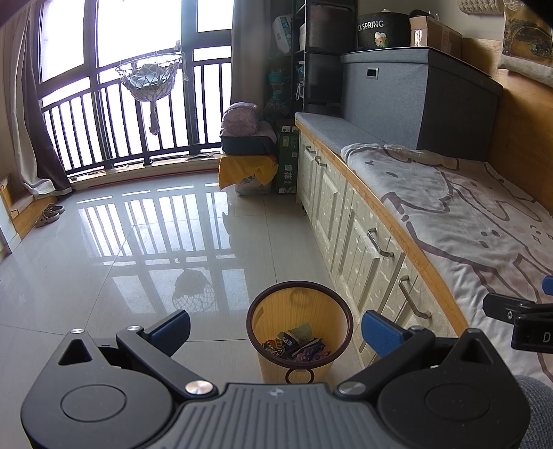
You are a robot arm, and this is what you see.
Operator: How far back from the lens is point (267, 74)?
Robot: It's 1.60 m away.
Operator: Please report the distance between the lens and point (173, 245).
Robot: The camera is 1.21 m from point (173, 245).
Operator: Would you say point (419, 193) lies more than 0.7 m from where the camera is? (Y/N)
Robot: N
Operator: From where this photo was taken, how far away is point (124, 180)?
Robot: 1.95 m or so.
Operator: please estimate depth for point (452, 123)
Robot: 0.62 m or so.
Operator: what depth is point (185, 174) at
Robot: 2.01 m, roughly.
